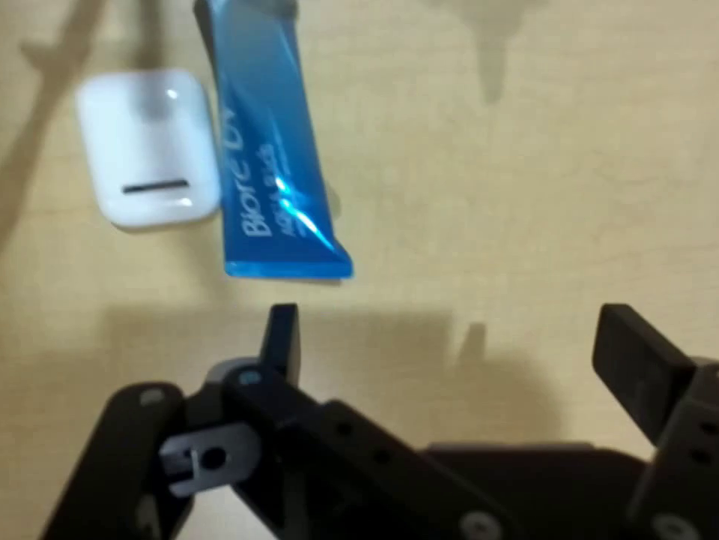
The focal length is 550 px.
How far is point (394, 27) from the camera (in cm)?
20.8
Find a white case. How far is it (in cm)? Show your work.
Location: (146, 151)
Endpoints: (136, 71), (161, 225)
Apparent size = sqrt((161 - 136)^2 + (225 - 71)^2) = 156 px
Real size: about 5.3 cm
Distance = focal length * real size / apparent size = 550 * 5.3 / 156 = 18.7 cm
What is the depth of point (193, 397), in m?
0.12
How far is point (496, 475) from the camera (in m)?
0.09
